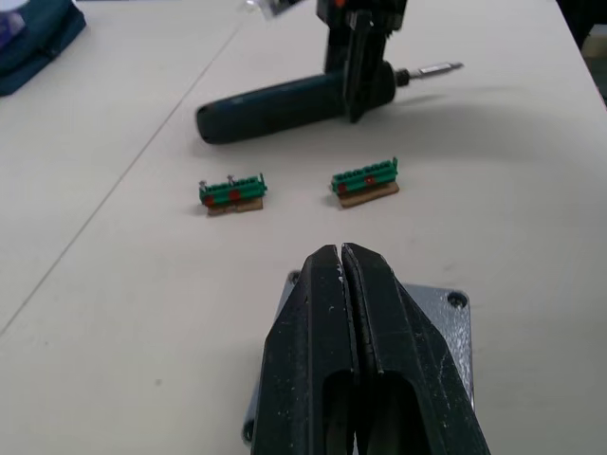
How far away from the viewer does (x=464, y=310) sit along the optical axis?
0.15m

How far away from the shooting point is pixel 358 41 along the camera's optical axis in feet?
0.91

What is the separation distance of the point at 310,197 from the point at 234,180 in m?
0.06

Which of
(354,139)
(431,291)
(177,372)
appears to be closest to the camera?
(431,291)

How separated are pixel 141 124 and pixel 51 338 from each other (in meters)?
0.22

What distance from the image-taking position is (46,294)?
24.8 cm

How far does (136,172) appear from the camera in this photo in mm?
322

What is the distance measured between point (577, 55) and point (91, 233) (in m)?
0.48

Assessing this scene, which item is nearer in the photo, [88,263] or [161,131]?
[88,263]

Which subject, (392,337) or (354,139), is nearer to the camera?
(392,337)

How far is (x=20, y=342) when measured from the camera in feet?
0.74

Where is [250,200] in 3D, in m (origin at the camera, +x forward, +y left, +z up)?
(0.279, 0.039, 0.018)

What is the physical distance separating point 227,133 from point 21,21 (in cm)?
34.2

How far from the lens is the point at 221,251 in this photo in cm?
25.4

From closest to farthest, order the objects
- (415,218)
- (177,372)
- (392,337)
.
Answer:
(392,337) < (177,372) < (415,218)

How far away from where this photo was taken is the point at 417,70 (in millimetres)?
364

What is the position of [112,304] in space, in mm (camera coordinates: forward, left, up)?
(236, 121, -51)

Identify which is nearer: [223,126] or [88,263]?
[88,263]

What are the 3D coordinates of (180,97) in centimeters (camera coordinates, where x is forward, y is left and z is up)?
(39.8, 13.0, 13.6)

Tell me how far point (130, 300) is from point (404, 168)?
0.22 m

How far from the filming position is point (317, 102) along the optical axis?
32.0 cm

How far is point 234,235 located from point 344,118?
0.15 m

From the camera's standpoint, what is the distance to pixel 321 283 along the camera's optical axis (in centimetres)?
7.2
